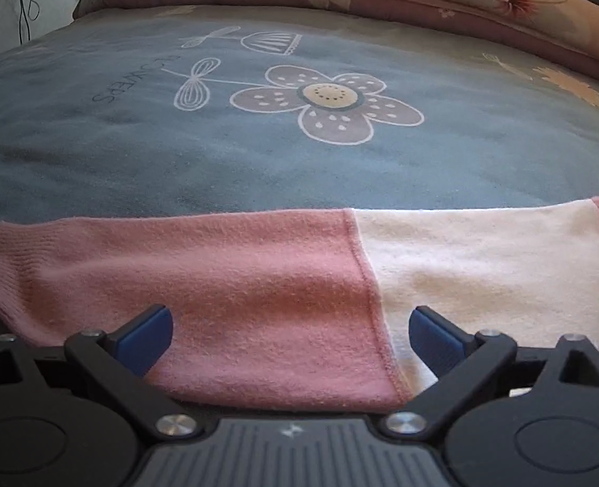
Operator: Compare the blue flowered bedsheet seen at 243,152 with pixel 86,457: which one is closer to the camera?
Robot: pixel 86,457
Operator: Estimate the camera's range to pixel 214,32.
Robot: 512 mm
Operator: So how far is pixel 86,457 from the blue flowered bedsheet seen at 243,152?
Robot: 243 mm
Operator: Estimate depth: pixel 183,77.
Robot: 373 mm
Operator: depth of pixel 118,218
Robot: 211 mm
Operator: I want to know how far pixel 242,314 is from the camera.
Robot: 167 mm
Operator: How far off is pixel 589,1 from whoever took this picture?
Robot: 514 mm
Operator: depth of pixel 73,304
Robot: 160 mm
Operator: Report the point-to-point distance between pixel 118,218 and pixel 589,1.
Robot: 899 mm
